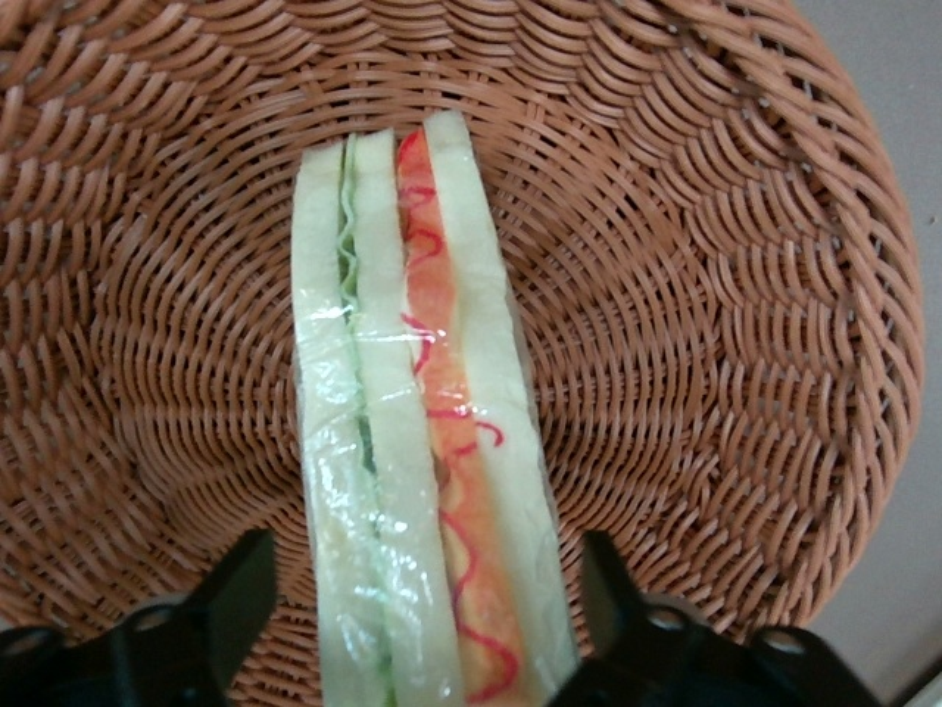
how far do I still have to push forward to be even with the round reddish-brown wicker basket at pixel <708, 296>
Around 3.7 cm
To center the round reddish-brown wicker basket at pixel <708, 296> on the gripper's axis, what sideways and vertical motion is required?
9.0 cm to the right, then 6.8 cm up
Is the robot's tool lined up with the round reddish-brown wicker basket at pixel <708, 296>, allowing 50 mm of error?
Nope
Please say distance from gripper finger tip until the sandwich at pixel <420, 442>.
Around 5.8 cm
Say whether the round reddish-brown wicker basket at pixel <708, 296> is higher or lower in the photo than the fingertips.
Higher
